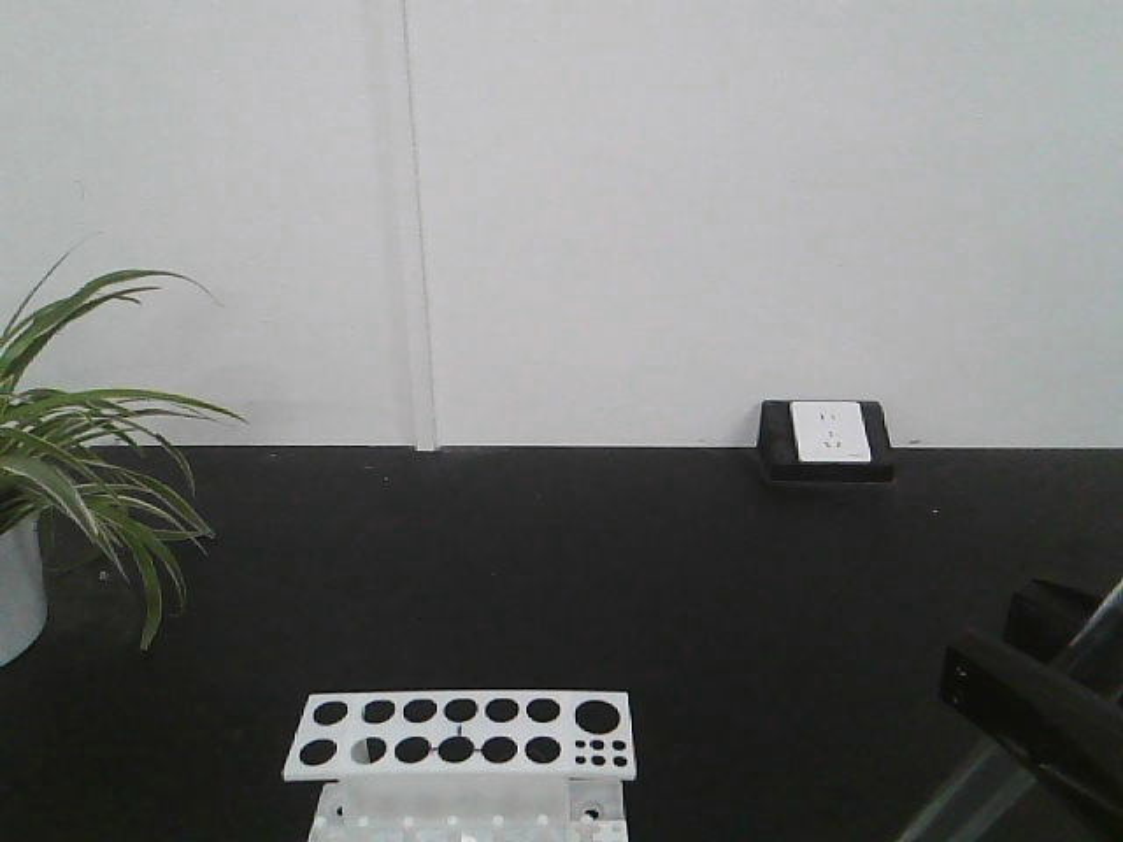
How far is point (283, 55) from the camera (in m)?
0.948
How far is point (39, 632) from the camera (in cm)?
77.9
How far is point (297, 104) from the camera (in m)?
0.968
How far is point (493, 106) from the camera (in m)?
0.960
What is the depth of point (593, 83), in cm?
94.5
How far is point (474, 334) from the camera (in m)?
1.070
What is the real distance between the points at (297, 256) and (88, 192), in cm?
24.5
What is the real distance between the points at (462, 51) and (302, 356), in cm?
41.0
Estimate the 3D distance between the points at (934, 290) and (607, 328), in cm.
39.6
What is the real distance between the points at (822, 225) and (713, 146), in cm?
16.0
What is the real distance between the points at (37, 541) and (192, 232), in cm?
43.4
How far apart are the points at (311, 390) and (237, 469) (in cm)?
13.6
